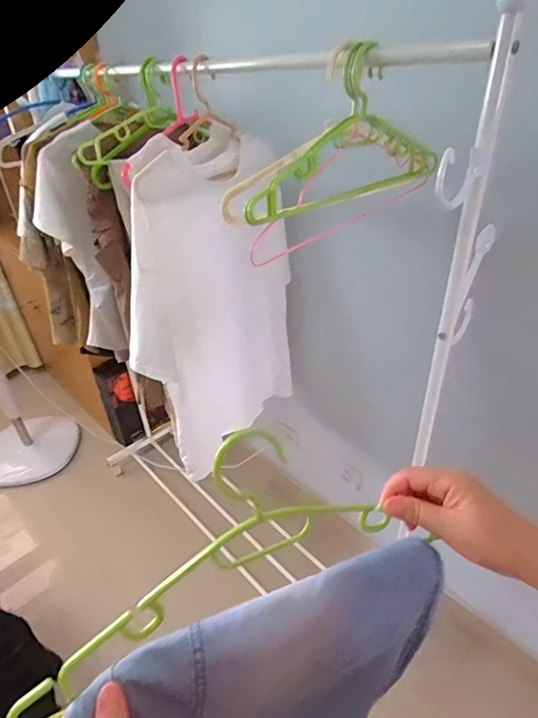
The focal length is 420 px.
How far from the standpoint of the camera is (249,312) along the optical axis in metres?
1.048

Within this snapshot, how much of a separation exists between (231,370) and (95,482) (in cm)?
111.9

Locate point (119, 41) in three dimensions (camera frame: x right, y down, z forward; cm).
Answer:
(-43.8, -92.9, 123.8)

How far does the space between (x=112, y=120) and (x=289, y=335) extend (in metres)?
0.688

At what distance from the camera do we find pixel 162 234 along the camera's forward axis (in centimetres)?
72.8

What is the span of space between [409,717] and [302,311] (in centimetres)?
106.9

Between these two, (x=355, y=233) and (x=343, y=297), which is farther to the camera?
(x=343, y=297)

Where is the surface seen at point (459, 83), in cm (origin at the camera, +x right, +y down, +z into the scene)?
(22.9, -33.2, 51.0)

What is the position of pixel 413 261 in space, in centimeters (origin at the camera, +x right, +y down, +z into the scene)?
(28.9, -19.5, 84.4)

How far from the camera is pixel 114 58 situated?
1294 mm

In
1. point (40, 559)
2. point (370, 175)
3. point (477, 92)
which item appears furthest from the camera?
point (40, 559)

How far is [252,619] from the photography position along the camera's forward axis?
1.161 ft

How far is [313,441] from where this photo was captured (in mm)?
1423

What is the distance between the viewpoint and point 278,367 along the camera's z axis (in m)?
1.250

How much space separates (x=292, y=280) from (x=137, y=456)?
110.5 centimetres

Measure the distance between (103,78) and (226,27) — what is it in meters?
0.292

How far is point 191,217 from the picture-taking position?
766 mm

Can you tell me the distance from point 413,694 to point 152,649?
1.104 meters

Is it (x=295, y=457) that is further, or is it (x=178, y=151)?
(x=295, y=457)

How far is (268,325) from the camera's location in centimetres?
114.4

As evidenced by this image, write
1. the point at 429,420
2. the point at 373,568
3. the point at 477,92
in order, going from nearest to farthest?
the point at 373,568
the point at 477,92
the point at 429,420

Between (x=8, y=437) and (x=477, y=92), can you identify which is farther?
(x=8, y=437)

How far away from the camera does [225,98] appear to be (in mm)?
913
